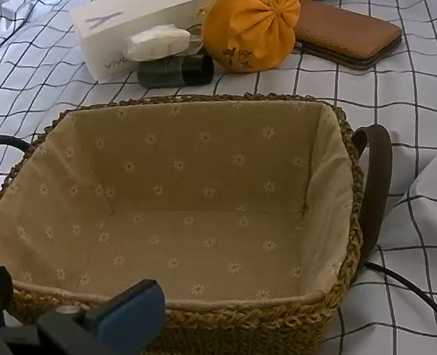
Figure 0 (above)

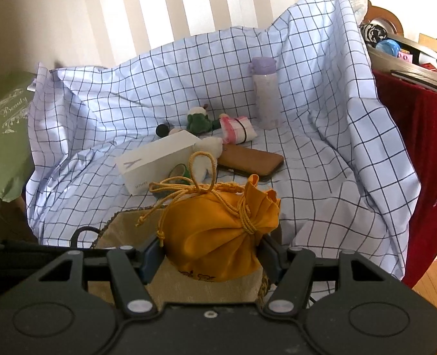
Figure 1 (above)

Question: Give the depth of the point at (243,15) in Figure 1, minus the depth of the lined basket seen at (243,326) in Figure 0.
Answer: 391 mm

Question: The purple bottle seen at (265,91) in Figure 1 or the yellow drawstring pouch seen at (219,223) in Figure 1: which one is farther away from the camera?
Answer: the purple bottle

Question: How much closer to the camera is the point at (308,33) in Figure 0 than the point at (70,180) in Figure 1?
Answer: 120 mm

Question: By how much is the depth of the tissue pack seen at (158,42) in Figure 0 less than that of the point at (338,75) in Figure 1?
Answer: 78 mm

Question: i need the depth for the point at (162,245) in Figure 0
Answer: 349 mm

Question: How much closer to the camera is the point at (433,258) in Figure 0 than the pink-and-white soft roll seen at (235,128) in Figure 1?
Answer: 245 mm

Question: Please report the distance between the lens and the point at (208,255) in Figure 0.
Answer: 334 mm

